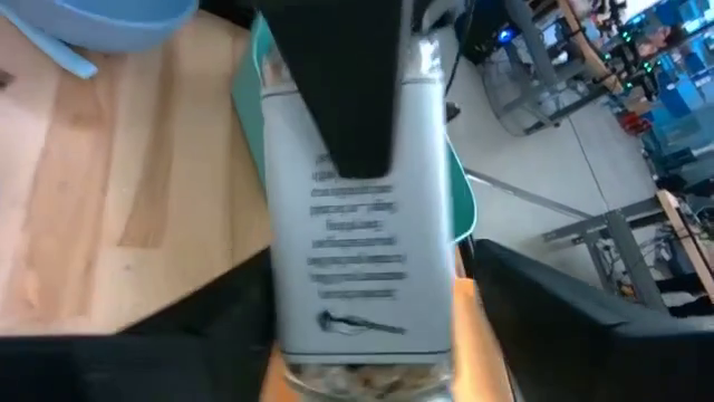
(1) According to the camera on the gripper, do we move up or down to point at the white label at (363, 249)?
Solution: Up.
(2) please estimate depth for the white label at (363, 249)
(Unit: cm) No need to be exact.
Solution: 8 centimetres.
